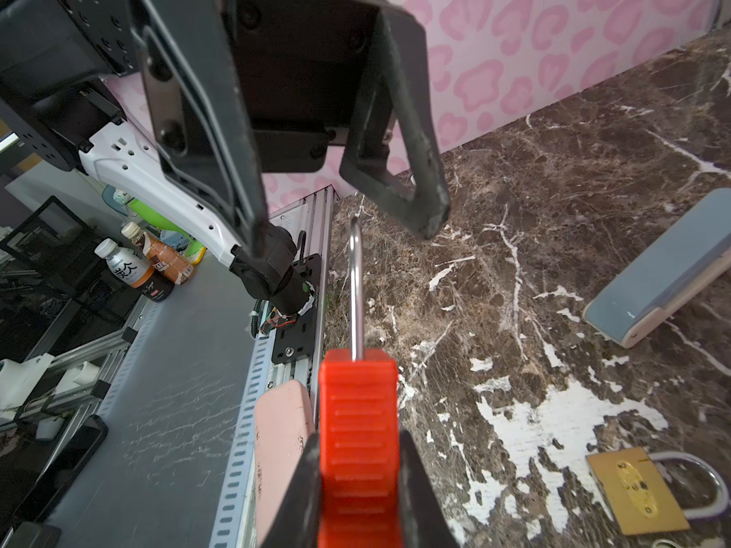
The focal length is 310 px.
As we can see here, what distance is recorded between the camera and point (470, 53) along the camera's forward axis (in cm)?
55.9

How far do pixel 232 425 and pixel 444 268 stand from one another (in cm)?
36.4

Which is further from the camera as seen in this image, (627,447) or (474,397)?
(474,397)

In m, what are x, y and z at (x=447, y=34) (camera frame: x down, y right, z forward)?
(-0.391, 0.142, 0.540)

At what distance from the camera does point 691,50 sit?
0.488m

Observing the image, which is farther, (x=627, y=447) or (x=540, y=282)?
(x=540, y=282)

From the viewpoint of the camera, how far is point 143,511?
40.4cm

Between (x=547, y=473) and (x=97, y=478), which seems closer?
(x=547, y=473)

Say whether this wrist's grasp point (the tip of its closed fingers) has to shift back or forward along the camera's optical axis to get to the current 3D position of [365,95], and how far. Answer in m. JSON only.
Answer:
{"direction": "forward", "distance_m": 0.036}

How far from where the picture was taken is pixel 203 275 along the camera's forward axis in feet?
2.389

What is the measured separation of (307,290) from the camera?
488 millimetres

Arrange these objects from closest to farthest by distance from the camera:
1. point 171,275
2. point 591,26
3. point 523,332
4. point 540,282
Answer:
point 523,332, point 540,282, point 591,26, point 171,275

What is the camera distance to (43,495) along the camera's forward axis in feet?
1.629

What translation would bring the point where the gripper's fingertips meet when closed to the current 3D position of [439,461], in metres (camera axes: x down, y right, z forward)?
(0.120, 0.075, 0.206)

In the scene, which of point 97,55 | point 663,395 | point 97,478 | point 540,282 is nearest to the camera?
point 97,55

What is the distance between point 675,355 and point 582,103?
0.422 m

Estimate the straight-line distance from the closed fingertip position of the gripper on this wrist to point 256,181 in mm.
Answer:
78

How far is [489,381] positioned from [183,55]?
1.124ft

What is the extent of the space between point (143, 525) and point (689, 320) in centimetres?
65.2

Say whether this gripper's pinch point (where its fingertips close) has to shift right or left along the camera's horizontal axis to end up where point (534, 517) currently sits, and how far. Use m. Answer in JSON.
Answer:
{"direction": "right", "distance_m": 0.139}

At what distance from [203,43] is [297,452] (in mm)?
351

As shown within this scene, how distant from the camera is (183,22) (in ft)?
0.247

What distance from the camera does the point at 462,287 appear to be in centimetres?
40.8

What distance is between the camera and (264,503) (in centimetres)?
31.2

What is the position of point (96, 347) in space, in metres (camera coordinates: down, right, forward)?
(0.162, -0.637, 0.704)

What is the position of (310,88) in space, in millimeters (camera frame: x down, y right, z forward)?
(-74, -24, 131)

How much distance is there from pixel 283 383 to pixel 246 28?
14.48 inches
